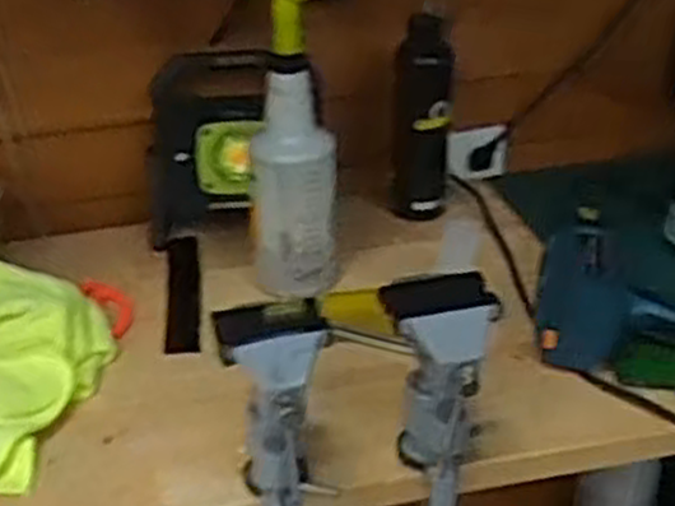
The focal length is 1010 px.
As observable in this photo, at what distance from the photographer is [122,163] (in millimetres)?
1083

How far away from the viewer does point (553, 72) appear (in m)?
1.183

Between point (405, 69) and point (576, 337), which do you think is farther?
point (405, 69)

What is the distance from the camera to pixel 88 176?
109.5cm

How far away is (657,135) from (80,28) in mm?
702

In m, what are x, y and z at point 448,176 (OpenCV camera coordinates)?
(0.126, -0.087, 1.170)

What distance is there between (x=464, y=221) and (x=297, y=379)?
0.463 meters

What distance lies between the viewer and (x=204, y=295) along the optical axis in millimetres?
1057

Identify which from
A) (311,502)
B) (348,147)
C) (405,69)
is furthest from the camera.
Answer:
(348,147)

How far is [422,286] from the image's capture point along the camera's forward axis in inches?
28.71

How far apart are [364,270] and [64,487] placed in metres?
0.400

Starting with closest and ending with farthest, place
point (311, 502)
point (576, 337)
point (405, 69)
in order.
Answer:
point (311, 502) < point (576, 337) < point (405, 69)

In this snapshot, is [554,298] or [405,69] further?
[405,69]

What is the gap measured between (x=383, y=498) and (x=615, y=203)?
48.0cm

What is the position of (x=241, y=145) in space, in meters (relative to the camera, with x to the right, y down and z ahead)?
(-0.100, -0.111, 1.047)

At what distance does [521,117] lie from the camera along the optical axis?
1.202 m

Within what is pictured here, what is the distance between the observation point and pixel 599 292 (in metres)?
0.895

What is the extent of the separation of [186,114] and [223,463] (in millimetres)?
394

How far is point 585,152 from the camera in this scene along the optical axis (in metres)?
1.268

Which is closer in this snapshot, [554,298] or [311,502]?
[311,502]

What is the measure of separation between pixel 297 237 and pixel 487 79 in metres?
0.331

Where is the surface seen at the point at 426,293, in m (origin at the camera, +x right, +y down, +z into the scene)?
(0.062, 0.029, 0.728)

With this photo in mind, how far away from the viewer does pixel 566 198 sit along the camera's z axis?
1.122 meters
